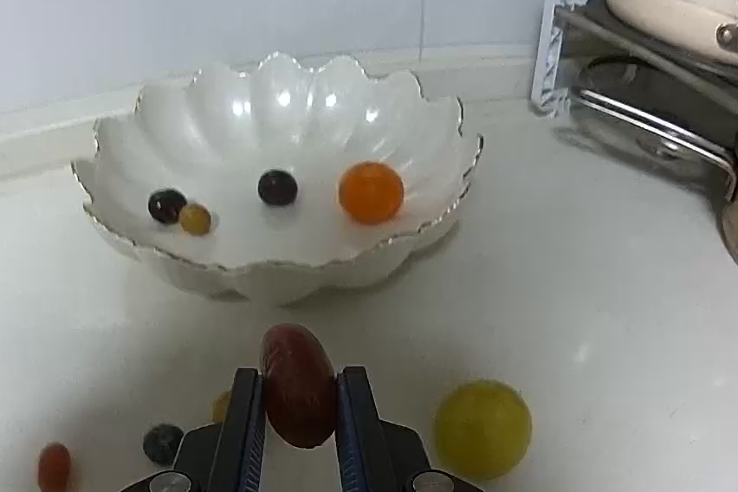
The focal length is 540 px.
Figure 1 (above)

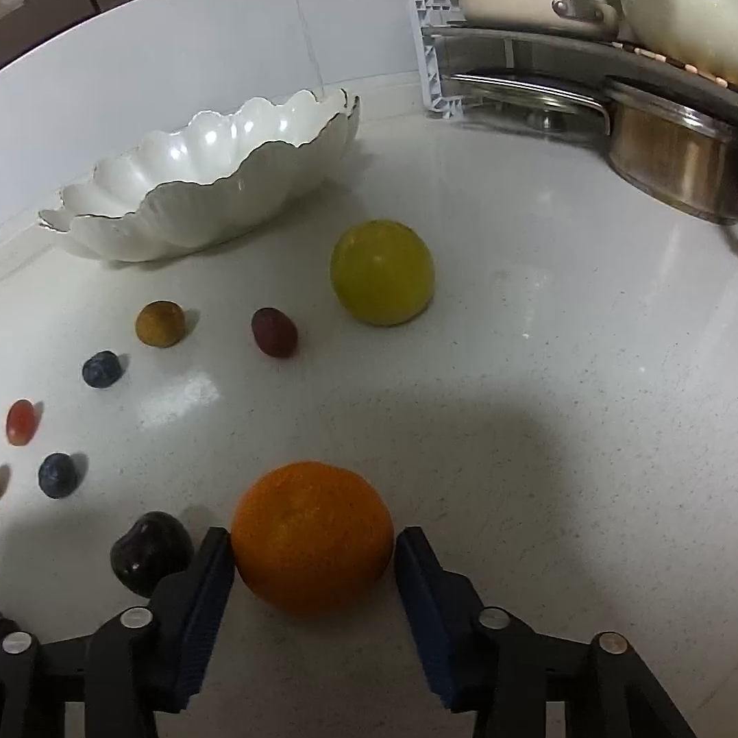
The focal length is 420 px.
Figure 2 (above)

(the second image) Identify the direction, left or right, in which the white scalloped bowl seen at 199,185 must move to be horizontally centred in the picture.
Right
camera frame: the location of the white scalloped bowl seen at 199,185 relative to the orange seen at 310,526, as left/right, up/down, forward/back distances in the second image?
2.5in left, then 6.2in up, then 4.1in forward
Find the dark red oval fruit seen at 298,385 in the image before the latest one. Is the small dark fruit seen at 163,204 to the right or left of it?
Left
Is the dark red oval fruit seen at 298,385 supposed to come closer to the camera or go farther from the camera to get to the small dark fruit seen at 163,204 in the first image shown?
Farther
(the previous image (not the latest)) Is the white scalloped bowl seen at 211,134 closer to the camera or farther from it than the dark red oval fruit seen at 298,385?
Farther
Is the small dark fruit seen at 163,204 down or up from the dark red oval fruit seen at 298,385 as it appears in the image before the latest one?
Up
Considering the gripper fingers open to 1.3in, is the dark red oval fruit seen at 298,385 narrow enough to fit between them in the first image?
Yes
